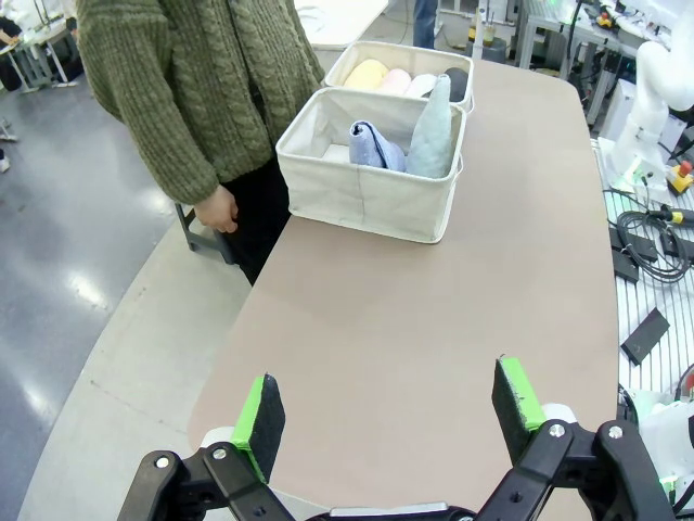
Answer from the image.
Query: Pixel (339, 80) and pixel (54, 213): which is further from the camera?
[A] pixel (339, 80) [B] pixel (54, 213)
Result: B
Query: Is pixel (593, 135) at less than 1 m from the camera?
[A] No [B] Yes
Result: A
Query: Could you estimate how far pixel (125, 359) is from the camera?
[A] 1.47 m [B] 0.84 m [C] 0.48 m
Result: A
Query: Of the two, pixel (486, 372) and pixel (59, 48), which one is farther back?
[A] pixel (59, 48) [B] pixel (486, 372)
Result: A
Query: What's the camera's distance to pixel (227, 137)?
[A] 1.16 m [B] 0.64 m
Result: B
